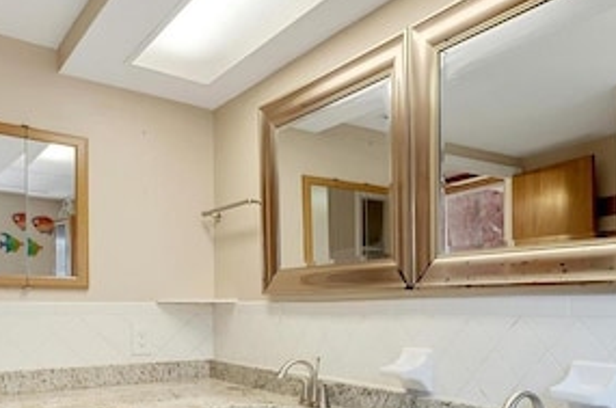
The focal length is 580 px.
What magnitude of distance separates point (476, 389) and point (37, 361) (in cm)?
181

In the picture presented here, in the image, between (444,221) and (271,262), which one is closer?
(444,221)

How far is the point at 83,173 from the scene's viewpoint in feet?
8.71

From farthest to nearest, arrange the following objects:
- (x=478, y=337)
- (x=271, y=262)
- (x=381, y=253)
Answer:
(x=271, y=262), (x=381, y=253), (x=478, y=337)

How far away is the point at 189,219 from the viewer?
2854 millimetres

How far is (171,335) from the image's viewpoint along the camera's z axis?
2718mm

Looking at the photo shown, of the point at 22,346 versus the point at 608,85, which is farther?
the point at 22,346

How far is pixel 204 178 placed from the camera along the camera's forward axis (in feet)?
9.61

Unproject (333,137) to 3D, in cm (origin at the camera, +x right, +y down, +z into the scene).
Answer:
(11, -22, 207)

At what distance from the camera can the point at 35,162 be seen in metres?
2.59

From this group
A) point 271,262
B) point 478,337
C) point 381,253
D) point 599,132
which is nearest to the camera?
point 599,132

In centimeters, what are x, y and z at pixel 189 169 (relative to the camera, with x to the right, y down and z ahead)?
(-50, -13, 290)

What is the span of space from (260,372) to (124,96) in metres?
1.32

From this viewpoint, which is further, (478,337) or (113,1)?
(113,1)

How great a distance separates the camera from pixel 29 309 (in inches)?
97.6

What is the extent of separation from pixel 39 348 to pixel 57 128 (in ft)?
2.86

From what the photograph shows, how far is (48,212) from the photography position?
101 inches

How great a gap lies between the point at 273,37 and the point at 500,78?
0.97m

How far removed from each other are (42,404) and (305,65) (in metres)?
1.48

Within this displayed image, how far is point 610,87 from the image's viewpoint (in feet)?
3.75

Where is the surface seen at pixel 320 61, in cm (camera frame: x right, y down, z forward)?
(7, -48, 216)

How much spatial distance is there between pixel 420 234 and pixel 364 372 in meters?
0.51

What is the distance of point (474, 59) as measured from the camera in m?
1.49
